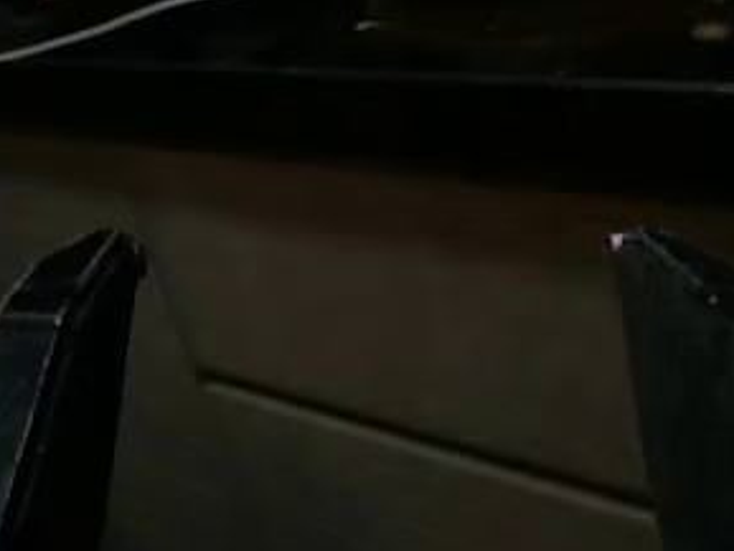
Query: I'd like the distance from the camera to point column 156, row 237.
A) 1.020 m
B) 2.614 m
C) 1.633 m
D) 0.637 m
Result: D) 0.637 m
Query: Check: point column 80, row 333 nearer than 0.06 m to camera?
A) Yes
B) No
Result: B) No
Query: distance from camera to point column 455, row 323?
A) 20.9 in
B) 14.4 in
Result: A) 20.9 in
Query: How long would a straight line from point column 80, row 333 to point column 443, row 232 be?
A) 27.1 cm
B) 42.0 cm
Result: B) 42.0 cm
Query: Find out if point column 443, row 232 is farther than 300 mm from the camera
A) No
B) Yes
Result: B) Yes
